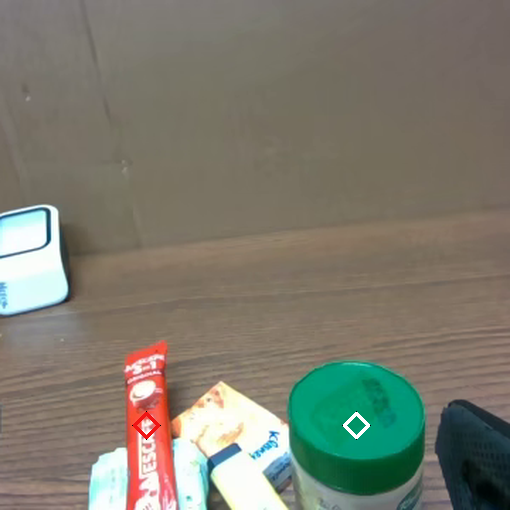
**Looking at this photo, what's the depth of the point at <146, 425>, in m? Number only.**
0.281

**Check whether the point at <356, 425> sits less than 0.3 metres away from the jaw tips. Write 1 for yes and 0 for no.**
1

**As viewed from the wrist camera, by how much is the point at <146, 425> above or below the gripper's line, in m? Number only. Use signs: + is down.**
+0.142

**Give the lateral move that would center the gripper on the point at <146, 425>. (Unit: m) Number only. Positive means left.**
+0.046

